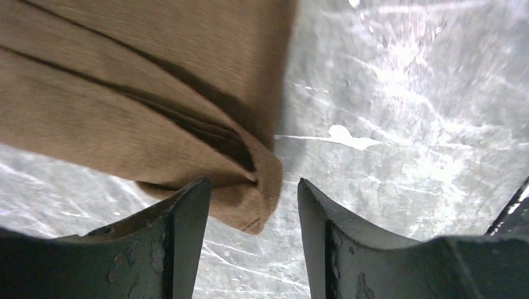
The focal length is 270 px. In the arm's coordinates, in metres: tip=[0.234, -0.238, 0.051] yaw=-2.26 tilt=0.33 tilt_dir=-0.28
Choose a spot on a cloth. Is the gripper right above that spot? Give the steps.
Cloth: pixel (142, 80)
Spot straight below the gripper: (261, 151)
Offset right in the image ≈ -0.077 m
Offset up in the image ≈ 0.040 m
Image right, in the arm's axes = (cos(yaw), sin(yaw)) = (cos(-2.26), sin(-2.26)) = (-0.636, -0.772)
Image up, in the arm's axes = (-sin(yaw), cos(yaw)) = (0.772, -0.636)
Move = offset right · image right + offset up · image up = -0.077 · (-0.636, -0.772) + 0.040 · (0.772, -0.636) = (0.080, 0.034) m
New position = tip + move = (0.234, -0.238) + (0.080, 0.034) = (0.314, -0.204) m
Length of the move = √(0.080² + 0.034²) = 0.087 m
Lined up (within 0.02 m)? 0.087 ≥ 0.02, so no
